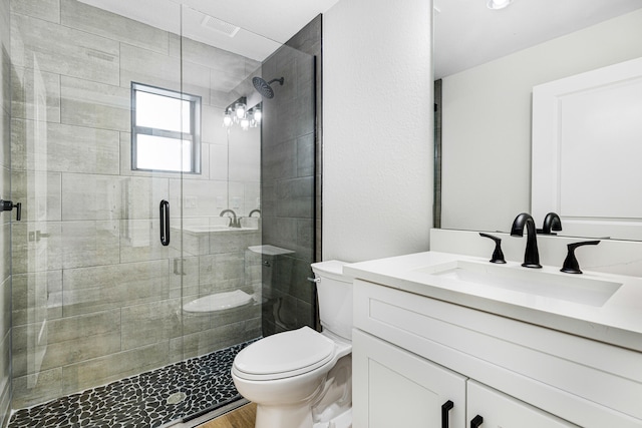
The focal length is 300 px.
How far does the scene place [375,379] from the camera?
3.22 feet

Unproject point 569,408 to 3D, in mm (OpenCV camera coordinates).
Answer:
(488, 383, 600)

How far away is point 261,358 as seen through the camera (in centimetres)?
134

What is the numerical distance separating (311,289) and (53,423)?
1.52 meters

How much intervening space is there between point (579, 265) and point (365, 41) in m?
1.49

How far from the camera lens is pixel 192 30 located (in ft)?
6.24

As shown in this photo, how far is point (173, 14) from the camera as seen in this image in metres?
1.85

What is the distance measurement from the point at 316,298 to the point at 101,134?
5.57 ft

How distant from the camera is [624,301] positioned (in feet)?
2.25

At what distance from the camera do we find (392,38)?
62.3 inches

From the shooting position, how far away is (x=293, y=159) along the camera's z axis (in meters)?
2.12

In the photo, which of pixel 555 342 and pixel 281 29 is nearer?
pixel 555 342

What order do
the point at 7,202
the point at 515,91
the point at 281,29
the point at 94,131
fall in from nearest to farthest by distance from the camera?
the point at 515,91 < the point at 7,202 < the point at 94,131 < the point at 281,29

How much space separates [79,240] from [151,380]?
969mm

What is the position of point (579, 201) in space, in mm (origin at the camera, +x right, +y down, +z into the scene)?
(865, -40, 1021)

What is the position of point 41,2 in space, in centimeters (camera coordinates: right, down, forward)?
(-152, -116, 166)

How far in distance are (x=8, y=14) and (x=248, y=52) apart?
1.21 m

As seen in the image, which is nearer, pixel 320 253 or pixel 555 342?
pixel 555 342

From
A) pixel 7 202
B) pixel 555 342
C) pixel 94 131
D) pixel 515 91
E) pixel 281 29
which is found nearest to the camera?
pixel 555 342

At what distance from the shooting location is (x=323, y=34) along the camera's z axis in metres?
2.05

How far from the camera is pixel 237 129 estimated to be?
2.00 metres

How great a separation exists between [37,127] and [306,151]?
150cm

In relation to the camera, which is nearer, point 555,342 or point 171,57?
point 555,342
